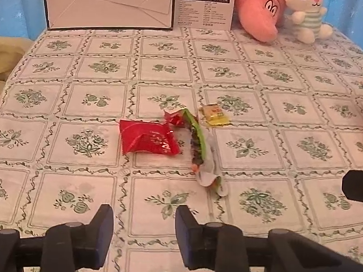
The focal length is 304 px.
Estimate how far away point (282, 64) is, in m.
0.528
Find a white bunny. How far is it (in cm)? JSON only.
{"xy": [304, 1], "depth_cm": 55.4}
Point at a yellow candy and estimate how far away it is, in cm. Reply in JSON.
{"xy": [215, 115], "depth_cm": 39.9}
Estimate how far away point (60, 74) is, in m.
0.478
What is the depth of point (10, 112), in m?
0.405
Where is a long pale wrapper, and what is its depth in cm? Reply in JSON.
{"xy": [208, 163], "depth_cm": 32.7}
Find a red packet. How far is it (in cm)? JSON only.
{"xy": [148, 142], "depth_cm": 34.5}
